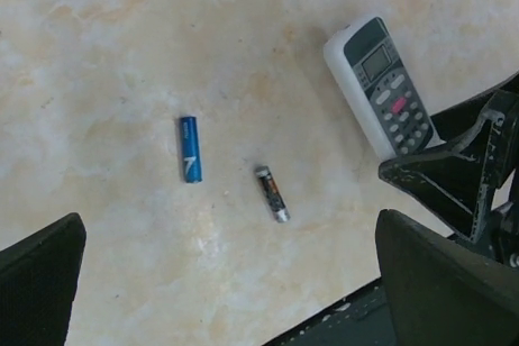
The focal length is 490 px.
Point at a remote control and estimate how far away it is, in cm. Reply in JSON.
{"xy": [362, 55], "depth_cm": 32.0}
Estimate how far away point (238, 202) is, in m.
0.337
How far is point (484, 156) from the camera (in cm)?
25.8
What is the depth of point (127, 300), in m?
0.300
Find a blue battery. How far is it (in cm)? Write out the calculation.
Position in the image: (190, 125)
Endpoints: (188, 116), (193, 183)
Size in pixels = sqrt((193 - 188)**2 + (183 - 116)**2) = 67 px
True size ~ 4.2 cm
Distance = focal length * true size / size in pixels = 490 * 4.2 / 67 = 30.7 cm
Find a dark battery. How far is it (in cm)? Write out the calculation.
Position in the image: (262, 171)
Endpoints: (260, 166), (284, 222)
Size in pixels = sqrt((284 - 260)**2 + (222 - 166)**2) = 61 px
True size ~ 4.4 cm
Distance = focal length * true size / size in pixels = 490 * 4.4 / 61 = 35.3 cm
